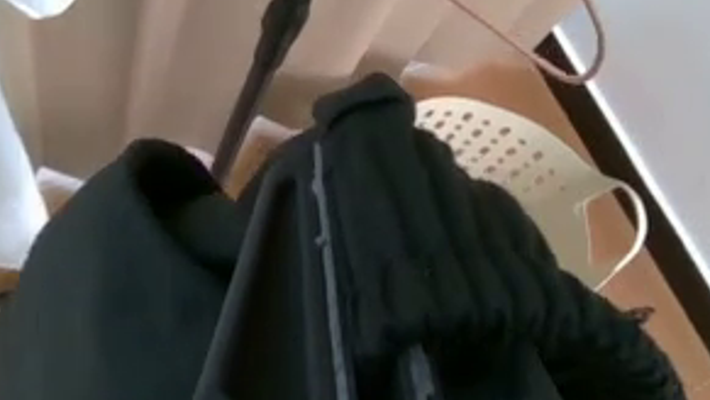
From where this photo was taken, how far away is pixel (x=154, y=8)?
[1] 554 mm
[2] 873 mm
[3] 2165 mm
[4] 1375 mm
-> [2] 873 mm
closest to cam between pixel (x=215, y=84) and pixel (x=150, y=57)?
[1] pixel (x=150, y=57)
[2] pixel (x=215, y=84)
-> [1] pixel (x=150, y=57)
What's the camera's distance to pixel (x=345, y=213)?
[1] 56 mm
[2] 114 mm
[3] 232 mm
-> [2] 114 mm
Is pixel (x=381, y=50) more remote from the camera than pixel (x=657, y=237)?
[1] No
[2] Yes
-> [1] No
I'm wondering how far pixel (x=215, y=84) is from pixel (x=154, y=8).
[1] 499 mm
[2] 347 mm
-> [2] 347 mm
